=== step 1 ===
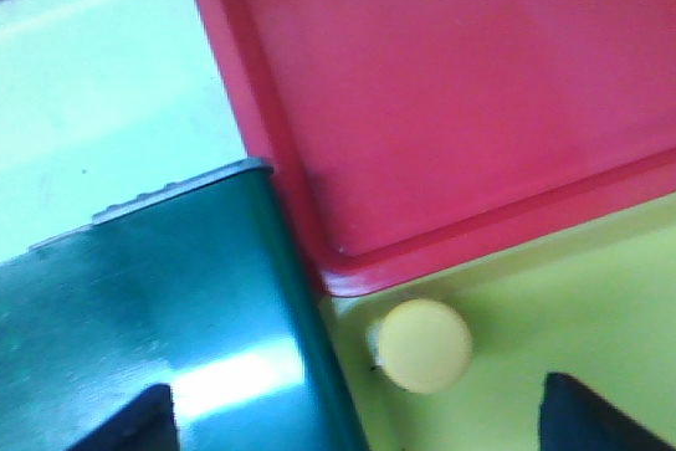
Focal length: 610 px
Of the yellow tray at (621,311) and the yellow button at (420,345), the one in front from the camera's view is the yellow button.
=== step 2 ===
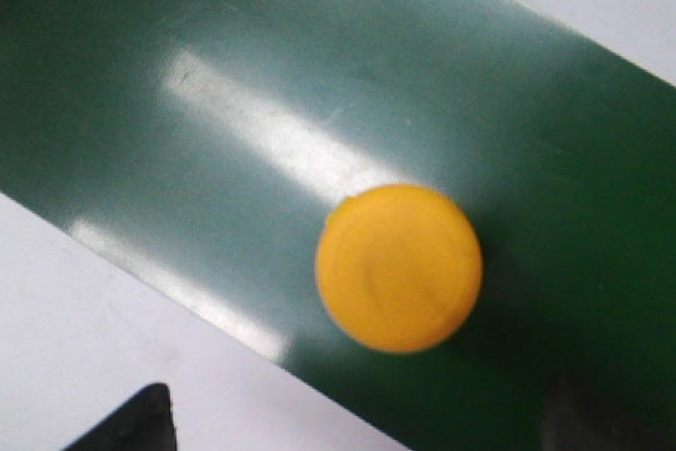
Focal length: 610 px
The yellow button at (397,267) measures 0.044 m across.
